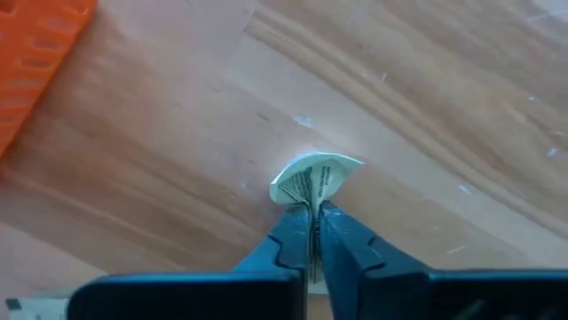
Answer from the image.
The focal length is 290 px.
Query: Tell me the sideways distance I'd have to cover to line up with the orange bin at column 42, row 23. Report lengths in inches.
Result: 3.3 in left
